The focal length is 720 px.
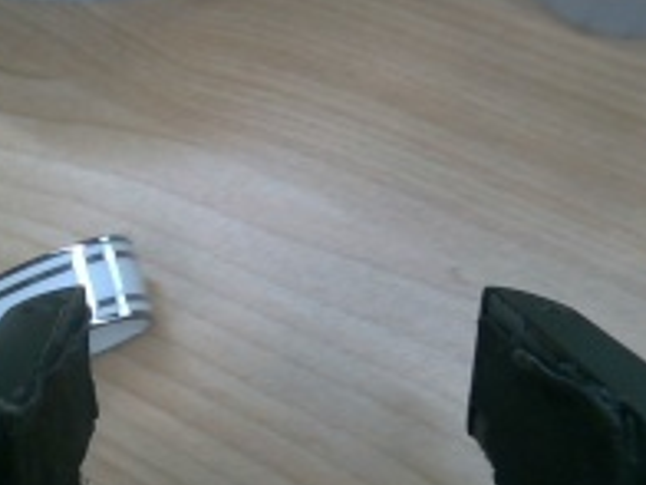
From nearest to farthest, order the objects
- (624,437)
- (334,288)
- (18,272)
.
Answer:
(624,437) → (18,272) → (334,288)

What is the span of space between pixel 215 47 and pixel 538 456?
0.119 meters

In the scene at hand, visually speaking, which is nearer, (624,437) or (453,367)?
(624,437)

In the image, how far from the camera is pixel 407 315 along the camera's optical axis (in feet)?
0.485

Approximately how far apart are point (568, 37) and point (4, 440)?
14.7 cm

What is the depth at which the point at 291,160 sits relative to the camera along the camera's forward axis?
159mm

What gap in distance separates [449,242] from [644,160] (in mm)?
43

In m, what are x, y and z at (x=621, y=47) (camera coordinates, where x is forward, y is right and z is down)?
(0.167, 0.063, -0.041)

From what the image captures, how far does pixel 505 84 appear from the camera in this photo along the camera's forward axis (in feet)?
0.538

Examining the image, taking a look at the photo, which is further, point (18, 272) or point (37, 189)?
point (37, 189)

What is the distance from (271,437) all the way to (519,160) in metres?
0.077

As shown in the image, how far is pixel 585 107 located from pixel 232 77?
76mm

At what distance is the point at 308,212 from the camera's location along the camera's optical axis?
0.155 metres

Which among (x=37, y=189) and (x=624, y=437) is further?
(x=37, y=189)

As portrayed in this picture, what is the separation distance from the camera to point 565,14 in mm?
167

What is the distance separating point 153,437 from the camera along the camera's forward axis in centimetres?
14.0

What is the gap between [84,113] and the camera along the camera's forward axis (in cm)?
16.3

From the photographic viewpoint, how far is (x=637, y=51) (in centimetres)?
16.6

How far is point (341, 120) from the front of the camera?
162mm

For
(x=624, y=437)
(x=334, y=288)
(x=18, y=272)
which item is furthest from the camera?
(x=334, y=288)

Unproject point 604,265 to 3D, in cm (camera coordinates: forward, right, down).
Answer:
(15.1, 5.5, 0.5)

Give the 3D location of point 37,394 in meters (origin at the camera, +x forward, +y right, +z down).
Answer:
(0.070, -0.029, 0.016)
